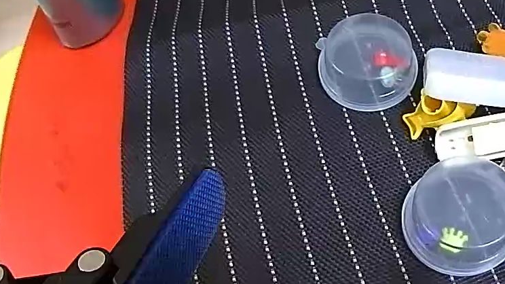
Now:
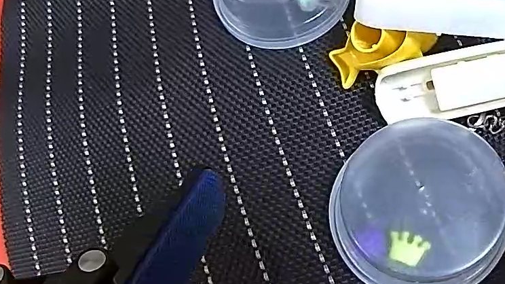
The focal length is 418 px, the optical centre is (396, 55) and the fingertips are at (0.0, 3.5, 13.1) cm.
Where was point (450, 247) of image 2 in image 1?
[479, 241]
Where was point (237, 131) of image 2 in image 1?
[337, 165]
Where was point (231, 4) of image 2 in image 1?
[334, 77]
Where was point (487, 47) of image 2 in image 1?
out of view
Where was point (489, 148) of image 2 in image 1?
out of view
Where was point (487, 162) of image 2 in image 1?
out of view
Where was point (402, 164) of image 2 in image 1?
[452, 187]
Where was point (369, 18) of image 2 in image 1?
[433, 92]
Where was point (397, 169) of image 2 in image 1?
[448, 190]
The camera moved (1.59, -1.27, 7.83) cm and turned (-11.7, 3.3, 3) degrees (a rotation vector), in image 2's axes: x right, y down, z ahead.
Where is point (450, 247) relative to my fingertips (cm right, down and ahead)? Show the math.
In image 1: (479, 241)
Lens distortion: large, but it has little effect on this depth
Without the rotation = (479, 241) rotated by (11.7, -3.3, -3) degrees = (456, 141)
Shift in y = 141 − 247 = -106 px
Pixels from centre = 141 − 55 = 86 px
Depth = (focal length × move down − pixels from centre × move ahead) / shift = (418 × (-1.27) − 86 × 7.83) / (-106) = (-530.86 − 673.38) / (-106) = -1204.24 / (-106) = 11.4 cm
Right of the camera ≈ 1.6 cm
Down from the camera ≈ 5.6 cm
Offset = (right, down, depth) − fingertips = (1.6, 5.6, 11.4) − (0.0, 3.5, 13.1) = (1.6, 2.1, -1.7) cm
Would the fingertips close on that exact spot? maybe
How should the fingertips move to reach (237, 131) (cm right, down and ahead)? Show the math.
In image 1: (337, 165)
Lens distortion: too large to triangulate
Estimated depth ≈ 14.3 cm
Right of the camera ≈ -5.8 cm
Down from the camera ≈ 2.8 cm
Offset = (right, down, depth) − fingertips = (-5.8, 2.8, 14.3) − (0.0, 3.5, 13.1) = (-5.8, -0.7, 1.2) cm
Would the fingertips close on that exact spot? no
